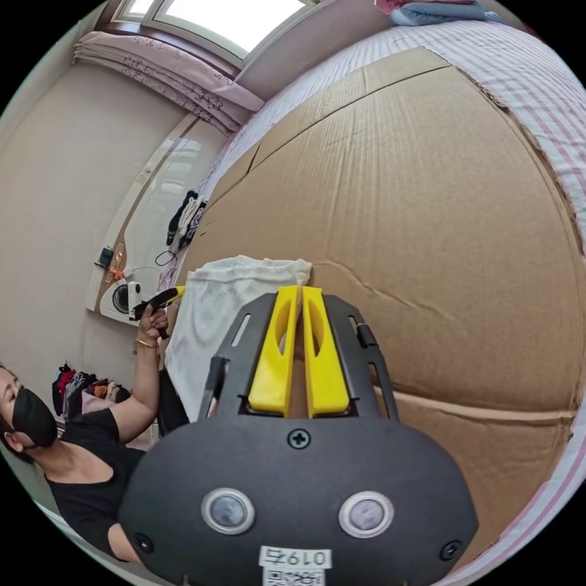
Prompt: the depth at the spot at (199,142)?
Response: 390.5 centimetres

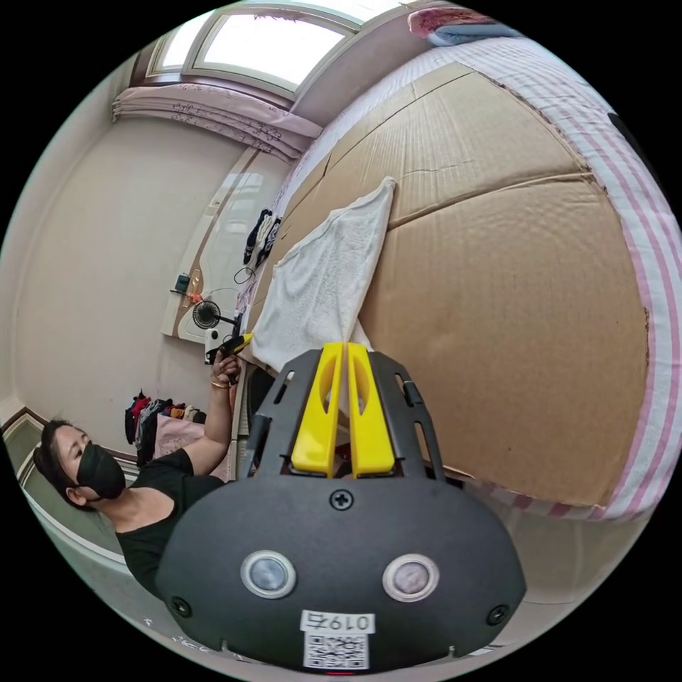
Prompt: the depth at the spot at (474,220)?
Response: 37.1 centimetres

